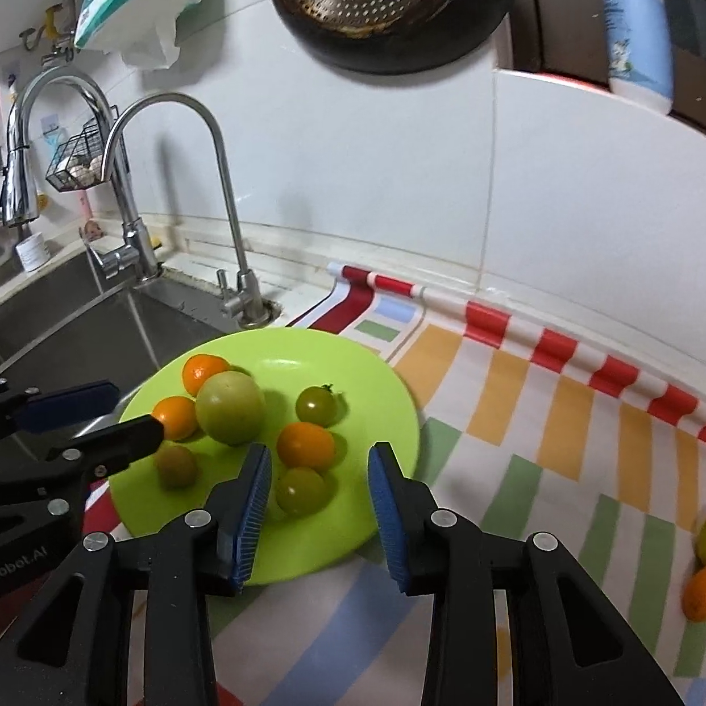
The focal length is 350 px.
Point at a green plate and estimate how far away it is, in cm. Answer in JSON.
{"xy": [287, 360], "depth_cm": 29.4}
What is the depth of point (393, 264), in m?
0.34
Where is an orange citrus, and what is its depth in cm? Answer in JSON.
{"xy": [173, 412], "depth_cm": 22.6}
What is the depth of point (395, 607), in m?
0.15
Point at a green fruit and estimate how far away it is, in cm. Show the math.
Location: (230, 399)
Edges: (221, 372), (239, 444)
Apparent size = √((239 - 221)² + (444 - 372)²) = 74 px
Real size ≈ 4.9 cm
Depth = focal length × real size / apparent size = 350 × 4.9 / 74 = 23.2 cm
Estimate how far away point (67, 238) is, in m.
0.80
